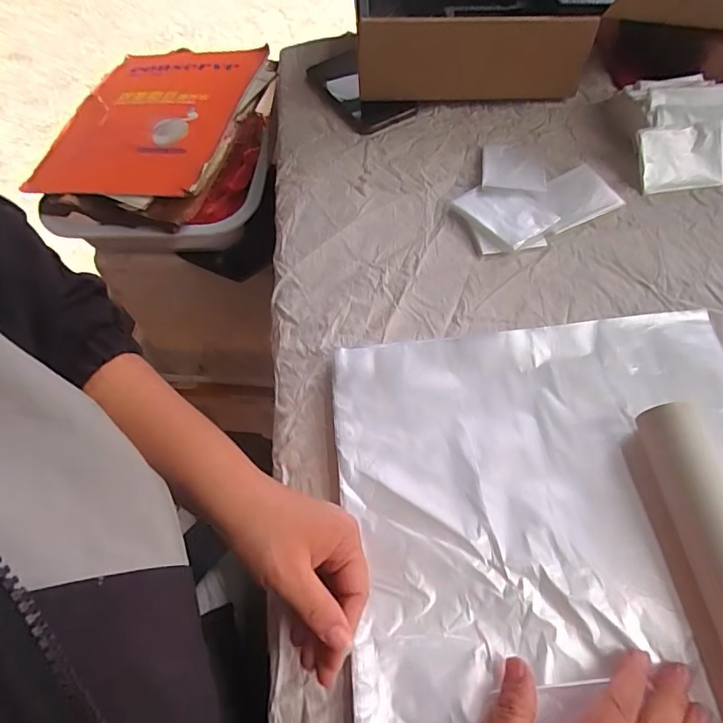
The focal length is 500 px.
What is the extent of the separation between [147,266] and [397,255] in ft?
1.360

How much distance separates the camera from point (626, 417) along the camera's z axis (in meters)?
0.371

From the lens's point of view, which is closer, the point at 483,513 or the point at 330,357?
the point at 483,513

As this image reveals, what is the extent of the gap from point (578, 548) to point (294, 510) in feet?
0.614

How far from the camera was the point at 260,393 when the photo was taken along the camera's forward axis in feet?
2.738

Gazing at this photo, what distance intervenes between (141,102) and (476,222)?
499 mm

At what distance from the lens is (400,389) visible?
1.276ft

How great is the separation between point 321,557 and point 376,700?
0.291 feet

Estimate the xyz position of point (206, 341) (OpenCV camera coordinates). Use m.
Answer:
(-0.262, -0.034, 0.849)

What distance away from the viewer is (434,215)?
497 millimetres

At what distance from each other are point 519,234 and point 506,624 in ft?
1.052

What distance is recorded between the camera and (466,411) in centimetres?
38.2

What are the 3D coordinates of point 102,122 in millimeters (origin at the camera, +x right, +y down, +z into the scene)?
(-348, -322, 666)

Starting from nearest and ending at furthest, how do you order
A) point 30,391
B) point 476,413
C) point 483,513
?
point 30,391
point 483,513
point 476,413

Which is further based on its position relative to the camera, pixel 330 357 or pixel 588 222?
pixel 588 222

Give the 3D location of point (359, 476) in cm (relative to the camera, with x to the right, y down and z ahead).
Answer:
(-0.1, 8.1, 35.5)

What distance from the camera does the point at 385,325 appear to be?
1.418ft

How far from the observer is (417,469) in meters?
0.358

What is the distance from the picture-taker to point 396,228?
0.490 metres

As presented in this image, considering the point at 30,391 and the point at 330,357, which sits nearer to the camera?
the point at 30,391

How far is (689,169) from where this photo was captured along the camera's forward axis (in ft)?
1.595

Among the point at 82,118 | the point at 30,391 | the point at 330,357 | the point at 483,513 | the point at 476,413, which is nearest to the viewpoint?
the point at 30,391

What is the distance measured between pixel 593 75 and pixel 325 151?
34.1 cm
